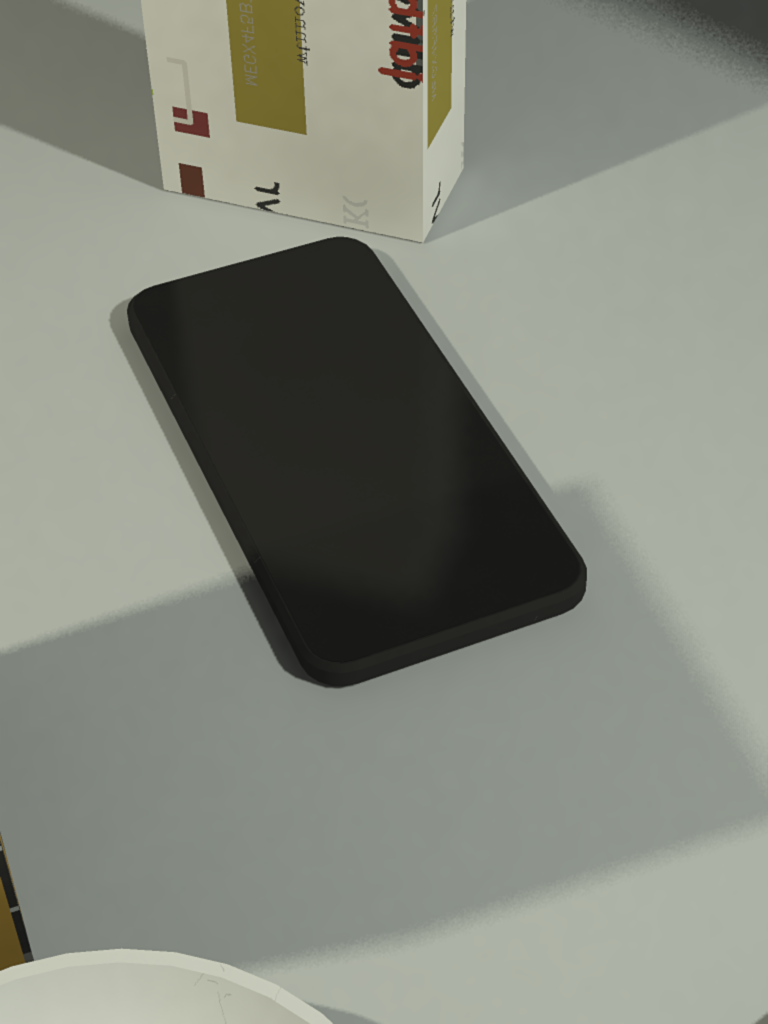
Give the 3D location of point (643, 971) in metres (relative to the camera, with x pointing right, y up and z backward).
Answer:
(0.054, -0.096, -0.392)

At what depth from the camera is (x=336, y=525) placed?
18.58 inches

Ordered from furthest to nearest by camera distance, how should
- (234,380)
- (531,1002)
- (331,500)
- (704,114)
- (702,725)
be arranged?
(704,114)
(234,380)
(331,500)
(702,725)
(531,1002)

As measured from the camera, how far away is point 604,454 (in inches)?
19.68

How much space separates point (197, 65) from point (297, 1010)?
0.30 meters

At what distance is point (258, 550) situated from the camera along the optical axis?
46.6 cm

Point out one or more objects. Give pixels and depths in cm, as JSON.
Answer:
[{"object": "phone", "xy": [352, 461], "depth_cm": 48.8}]

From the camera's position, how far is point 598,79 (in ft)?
2.05

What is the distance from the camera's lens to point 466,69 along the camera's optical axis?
62.9cm

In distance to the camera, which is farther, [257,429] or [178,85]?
[178,85]

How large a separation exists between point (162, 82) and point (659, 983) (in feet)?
1.00

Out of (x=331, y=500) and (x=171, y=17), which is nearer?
(x=331, y=500)

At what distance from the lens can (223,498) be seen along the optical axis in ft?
1.58

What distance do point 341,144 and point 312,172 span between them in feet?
0.05

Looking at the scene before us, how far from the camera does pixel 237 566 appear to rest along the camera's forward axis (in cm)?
47.4

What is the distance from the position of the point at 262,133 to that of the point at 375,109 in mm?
39

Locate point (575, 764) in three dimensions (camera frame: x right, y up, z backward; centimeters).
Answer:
(4.4, -5.8, -42.9)

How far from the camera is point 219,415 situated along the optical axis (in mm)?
501
